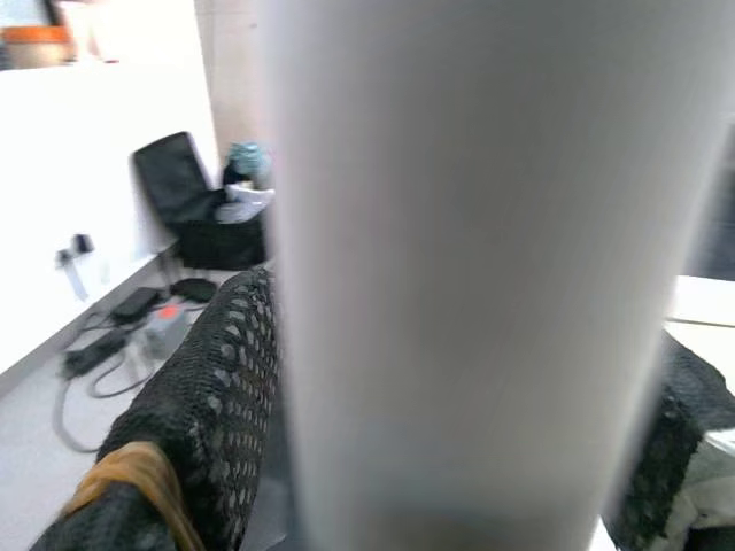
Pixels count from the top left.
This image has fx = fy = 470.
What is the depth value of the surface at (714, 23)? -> about 0.044 m
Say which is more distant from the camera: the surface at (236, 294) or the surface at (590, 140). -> the surface at (236, 294)
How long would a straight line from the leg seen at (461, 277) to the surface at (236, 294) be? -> about 0.045 m
